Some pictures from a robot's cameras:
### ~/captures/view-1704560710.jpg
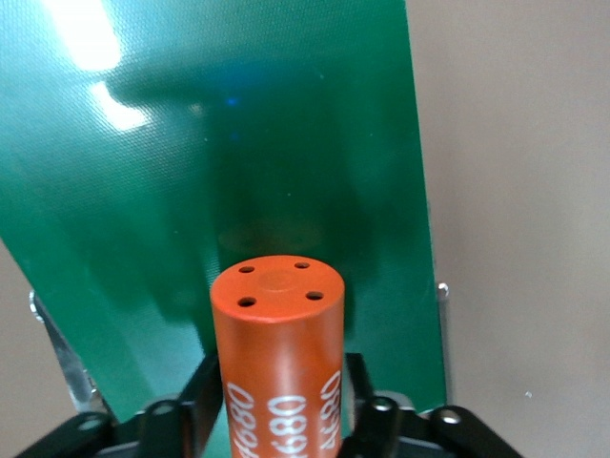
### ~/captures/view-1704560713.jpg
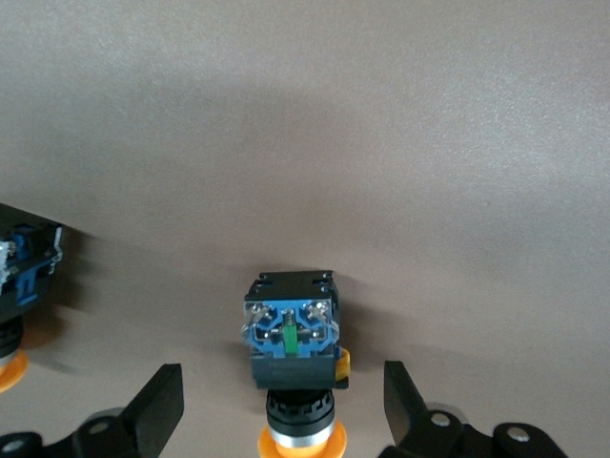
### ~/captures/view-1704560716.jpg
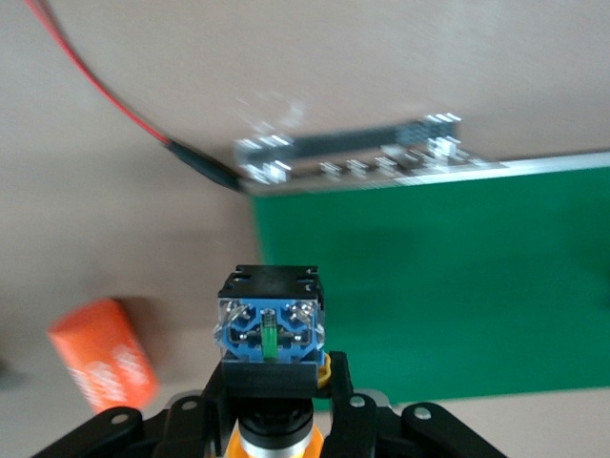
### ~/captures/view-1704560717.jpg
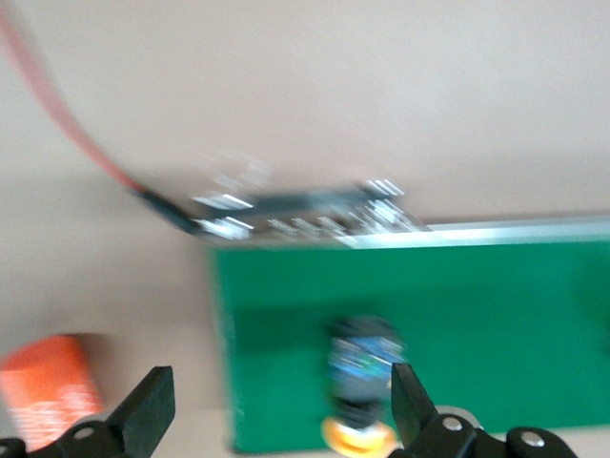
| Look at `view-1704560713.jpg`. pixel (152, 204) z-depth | 15 centimeters |
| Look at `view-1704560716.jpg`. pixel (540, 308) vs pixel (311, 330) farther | pixel (540, 308) |
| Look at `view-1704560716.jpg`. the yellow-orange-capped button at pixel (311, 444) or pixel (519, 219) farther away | pixel (519, 219) |
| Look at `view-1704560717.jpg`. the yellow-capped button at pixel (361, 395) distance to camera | 23 centimeters |
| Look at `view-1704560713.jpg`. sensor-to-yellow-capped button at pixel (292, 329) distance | 14 centimeters |
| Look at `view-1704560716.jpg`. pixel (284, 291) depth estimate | 13 centimeters |
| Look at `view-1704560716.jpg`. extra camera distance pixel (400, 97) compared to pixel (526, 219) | 4 centimeters |
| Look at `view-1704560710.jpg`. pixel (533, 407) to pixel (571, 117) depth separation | 9 centimeters |
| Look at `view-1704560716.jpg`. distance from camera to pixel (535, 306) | 21 centimeters |
